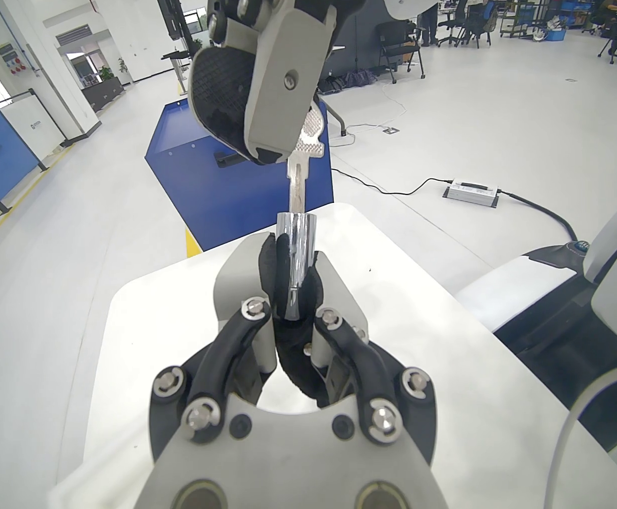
**Question:** Which is closer to where the photo was taken from, the surface at (x=54, y=375) or the surface at (x=261, y=31)?
**Answer:** the surface at (x=261, y=31)

**Question:** Tell me the distance from the viewpoint to the surface at (x=154, y=6).
**Answer:** 178.9 in

**Question:** Tell me whether the surface at (x=142, y=36) is closer to the camera than the lock seen at (x=294, y=240).
**Answer:** no

**Question:** Say whether the surface at (x=200, y=202) sits closer to the lens than the silver key seen at (x=304, y=155) does.
**Answer:** no

